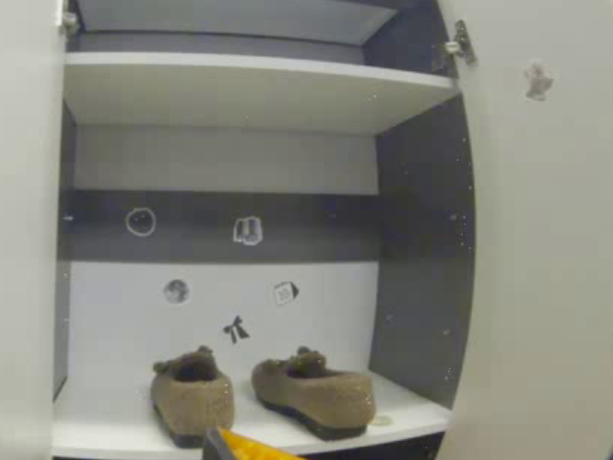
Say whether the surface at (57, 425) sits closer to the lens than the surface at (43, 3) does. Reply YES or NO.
NO
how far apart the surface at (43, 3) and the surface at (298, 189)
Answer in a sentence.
My estimate is 564 mm.
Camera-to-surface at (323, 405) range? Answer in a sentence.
It's 509 mm away.
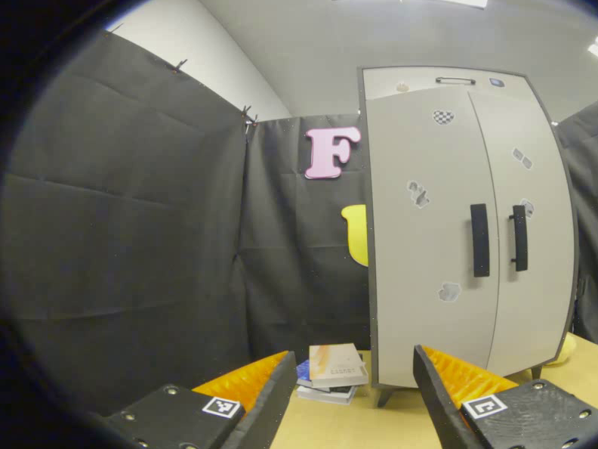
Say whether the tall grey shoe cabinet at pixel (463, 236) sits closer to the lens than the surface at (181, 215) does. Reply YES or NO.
YES
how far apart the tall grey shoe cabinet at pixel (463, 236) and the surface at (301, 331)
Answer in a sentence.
My estimate is 991 mm.
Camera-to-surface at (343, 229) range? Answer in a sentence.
It's 1180 mm away.
